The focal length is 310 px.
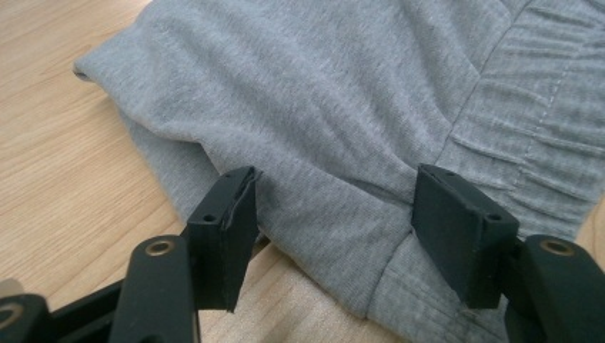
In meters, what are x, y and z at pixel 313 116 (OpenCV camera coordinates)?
(0.004, -0.021, 0.118)

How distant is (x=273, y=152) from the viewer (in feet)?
0.364

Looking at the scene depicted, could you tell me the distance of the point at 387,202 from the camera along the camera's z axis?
0.341ft

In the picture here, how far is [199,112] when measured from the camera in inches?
5.10

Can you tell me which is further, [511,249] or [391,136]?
[391,136]

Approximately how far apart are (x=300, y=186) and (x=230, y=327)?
5.4cm

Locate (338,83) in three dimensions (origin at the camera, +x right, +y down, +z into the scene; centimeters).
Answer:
(1.6, -3.8, 13.6)

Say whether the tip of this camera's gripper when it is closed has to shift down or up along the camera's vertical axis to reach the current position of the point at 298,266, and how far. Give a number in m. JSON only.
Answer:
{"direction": "down", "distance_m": 0.023}

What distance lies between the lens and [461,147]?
111 mm

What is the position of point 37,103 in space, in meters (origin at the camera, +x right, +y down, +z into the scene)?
(-0.157, -0.040, 0.182)

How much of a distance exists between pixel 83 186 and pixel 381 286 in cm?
14.0

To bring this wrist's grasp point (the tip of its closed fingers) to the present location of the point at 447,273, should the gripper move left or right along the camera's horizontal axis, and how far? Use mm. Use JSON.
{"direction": "right", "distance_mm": 27}

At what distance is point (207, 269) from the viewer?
0.071m

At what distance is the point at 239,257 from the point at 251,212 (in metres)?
0.015

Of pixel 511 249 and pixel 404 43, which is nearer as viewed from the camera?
pixel 511 249

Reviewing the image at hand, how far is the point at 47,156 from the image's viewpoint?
0.157m

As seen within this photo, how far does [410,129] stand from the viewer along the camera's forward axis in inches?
4.61

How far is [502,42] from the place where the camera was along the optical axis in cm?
13.5

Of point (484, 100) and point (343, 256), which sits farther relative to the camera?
point (484, 100)

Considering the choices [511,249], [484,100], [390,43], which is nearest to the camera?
[511,249]

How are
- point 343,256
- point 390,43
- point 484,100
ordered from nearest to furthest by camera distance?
point 343,256
point 484,100
point 390,43

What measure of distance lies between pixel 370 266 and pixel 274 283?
0.125ft

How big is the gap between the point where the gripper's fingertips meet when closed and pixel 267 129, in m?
0.035

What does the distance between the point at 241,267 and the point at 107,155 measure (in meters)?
0.112

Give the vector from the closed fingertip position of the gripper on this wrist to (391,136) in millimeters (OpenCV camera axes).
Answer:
(25, -21, 7)

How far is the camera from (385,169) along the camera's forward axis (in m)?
0.108

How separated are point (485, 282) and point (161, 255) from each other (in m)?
0.072
